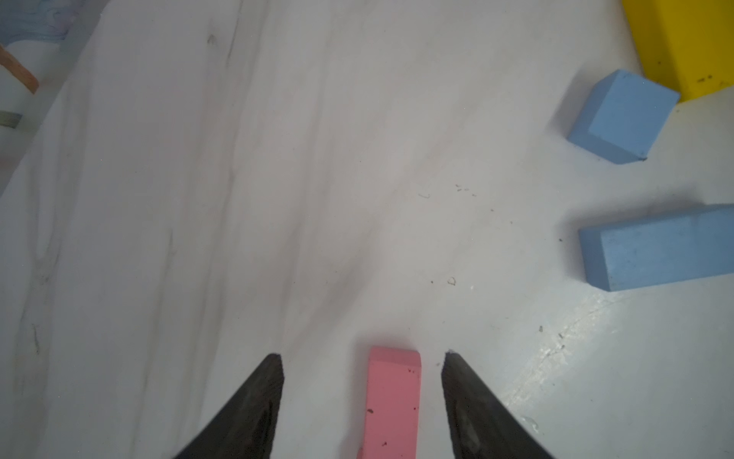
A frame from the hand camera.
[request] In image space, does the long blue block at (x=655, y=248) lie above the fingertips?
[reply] yes
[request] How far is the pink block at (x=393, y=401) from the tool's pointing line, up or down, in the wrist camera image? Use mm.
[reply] down: 53 mm
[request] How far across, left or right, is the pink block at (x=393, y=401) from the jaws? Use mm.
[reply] right: 16 mm
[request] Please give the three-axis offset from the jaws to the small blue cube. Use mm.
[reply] right: 120 mm, up: 76 mm, forward: 64 mm
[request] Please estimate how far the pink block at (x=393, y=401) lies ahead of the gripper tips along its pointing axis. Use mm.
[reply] 21 mm
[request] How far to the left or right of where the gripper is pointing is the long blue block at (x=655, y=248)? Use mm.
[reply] right: 134 mm
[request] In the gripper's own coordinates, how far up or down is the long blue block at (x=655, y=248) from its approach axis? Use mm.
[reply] up: 25 mm
